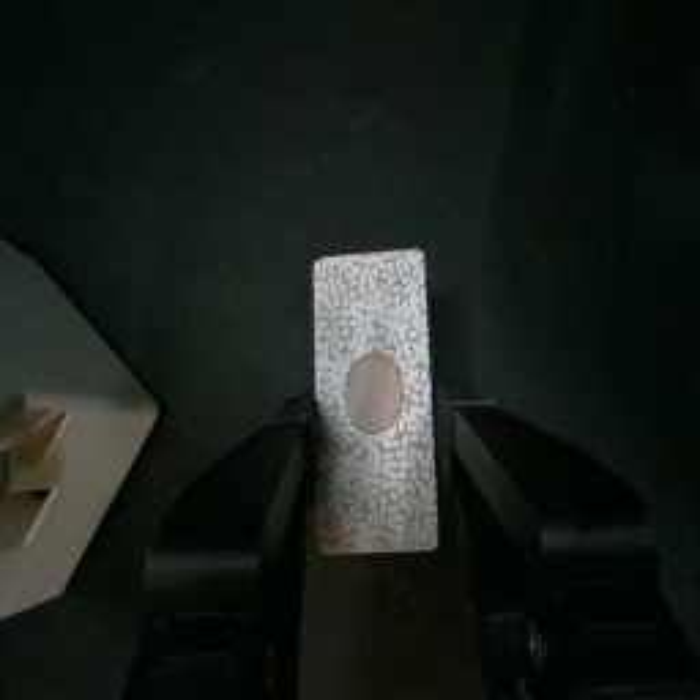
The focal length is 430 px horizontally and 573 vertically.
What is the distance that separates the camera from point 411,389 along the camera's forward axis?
12.5cm

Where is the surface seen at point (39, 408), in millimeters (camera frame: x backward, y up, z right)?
(-126, -13, -92)

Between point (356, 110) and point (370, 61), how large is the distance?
0.71 inches

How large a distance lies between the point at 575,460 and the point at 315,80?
0.162 meters

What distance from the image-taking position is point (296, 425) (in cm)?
11.0

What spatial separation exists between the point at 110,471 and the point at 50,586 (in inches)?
1.70

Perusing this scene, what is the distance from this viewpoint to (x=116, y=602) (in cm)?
17.9

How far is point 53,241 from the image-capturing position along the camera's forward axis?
209mm

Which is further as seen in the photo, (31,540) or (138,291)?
(138,291)

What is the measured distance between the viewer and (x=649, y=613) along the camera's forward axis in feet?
0.223

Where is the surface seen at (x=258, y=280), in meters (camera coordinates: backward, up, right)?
(-0.185, 0.023, -0.039)

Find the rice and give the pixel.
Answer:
(373, 329)

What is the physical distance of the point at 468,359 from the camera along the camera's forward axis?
6.36 inches

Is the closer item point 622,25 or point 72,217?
point 622,25

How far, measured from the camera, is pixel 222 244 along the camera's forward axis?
0.625ft

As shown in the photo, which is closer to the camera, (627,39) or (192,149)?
(627,39)

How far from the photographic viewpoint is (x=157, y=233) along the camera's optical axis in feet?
0.650

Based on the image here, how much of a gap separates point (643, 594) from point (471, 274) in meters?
0.109
